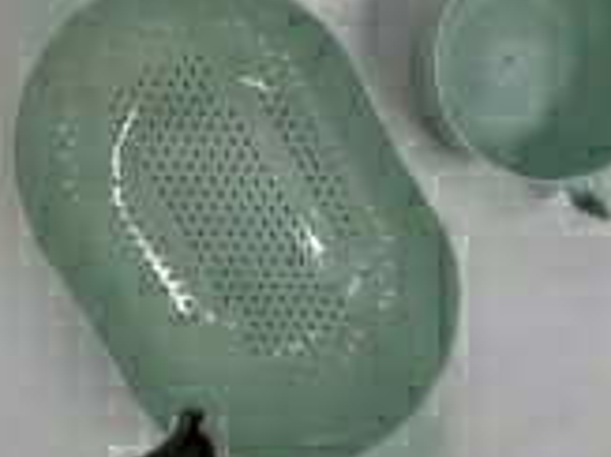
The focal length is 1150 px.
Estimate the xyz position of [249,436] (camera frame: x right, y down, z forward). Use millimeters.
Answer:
(-24, 90, 499)

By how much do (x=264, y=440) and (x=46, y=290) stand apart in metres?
0.128

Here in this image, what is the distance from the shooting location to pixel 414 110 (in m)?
0.548

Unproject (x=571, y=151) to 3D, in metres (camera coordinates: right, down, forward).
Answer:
(0.120, -0.035, 0.526)

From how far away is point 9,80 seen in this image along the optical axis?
1.708 feet

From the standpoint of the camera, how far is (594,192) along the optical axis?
564mm

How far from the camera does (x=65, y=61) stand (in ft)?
1.588

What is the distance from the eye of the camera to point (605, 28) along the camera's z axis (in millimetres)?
525

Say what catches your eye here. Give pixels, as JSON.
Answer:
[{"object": "strainer", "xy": [238, 211]}]

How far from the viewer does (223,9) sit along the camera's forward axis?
0.482 m

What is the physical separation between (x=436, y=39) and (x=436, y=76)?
1.6cm

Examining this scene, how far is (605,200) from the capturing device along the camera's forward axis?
0.572 metres

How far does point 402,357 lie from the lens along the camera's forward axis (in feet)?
1.633
